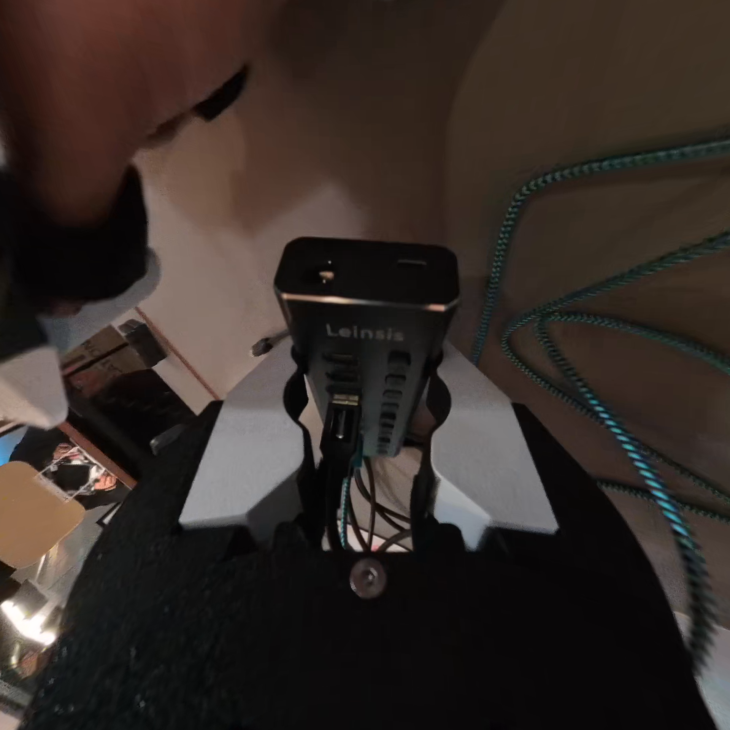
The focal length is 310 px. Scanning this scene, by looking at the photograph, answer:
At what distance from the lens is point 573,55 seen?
81mm

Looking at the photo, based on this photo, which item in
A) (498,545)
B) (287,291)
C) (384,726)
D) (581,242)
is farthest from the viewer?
(581,242)

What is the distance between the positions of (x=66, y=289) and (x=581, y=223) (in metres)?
0.148

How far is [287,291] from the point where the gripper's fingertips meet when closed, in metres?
0.073

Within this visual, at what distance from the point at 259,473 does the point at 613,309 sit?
0.129 meters

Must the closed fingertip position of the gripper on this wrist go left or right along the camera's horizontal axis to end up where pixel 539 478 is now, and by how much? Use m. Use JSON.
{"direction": "right", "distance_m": 0.040}

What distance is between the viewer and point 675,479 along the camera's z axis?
13.7 cm

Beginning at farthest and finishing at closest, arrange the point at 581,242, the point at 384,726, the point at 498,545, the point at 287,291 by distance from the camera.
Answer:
the point at 581,242 → the point at 287,291 → the point at 498,545 → the point at 384,726

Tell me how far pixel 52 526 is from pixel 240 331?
153.6 centimetres

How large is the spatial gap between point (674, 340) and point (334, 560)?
12.9 centimetres

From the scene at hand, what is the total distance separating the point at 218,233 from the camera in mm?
206

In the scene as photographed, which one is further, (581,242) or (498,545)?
(581,242)

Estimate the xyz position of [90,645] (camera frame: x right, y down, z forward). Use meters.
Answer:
(-0.041, 0.042, 0.045)

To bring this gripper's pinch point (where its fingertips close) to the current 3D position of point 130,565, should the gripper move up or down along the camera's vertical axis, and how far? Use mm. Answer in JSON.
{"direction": "down", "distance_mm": 51}

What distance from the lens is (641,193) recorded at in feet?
0.294

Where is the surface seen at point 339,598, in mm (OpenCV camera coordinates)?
(-4, 36, 47)

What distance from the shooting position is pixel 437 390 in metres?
0.101

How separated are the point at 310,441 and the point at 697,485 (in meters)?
0.170

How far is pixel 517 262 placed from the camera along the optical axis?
4.66 inches

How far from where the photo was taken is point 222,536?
0.193 feet

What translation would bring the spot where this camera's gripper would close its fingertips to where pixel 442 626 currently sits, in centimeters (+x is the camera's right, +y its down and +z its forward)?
(1.1, 5.3, -10.8)

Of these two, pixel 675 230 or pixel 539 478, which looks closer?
pixel 539 478

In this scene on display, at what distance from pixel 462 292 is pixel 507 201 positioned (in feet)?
0.129

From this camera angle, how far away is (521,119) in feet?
0.307

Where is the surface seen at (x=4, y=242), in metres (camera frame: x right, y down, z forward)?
(-0.065, -0.022, 0.056)

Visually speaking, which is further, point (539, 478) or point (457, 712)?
point (539, 478)

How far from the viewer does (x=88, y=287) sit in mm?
75
